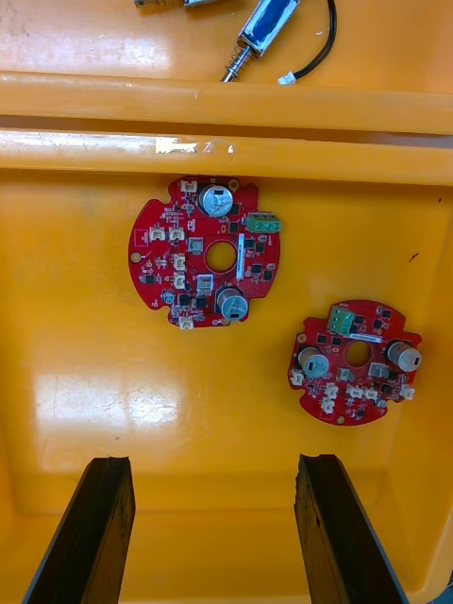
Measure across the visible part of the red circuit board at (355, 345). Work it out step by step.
Physical size ≈ 9.1 cm
Edge pixels: (344, 425), (362, 300)
Apparent size = √((362 − 344)² + (425 − 300)²) = 126 px
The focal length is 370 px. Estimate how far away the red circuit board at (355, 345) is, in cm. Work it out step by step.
Depth = focal length × physical size ÷ apparent size = 370 × 9.1 ÷ 126 = 26.7 cm
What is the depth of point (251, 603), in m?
0.260
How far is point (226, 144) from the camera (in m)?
0.149
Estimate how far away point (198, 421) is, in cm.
27.3
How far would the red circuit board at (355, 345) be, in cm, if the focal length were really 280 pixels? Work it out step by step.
Depth = focal length × physical size ÷ apparent size = 280 × 9.1 ÷ 126 = 20.2 cm
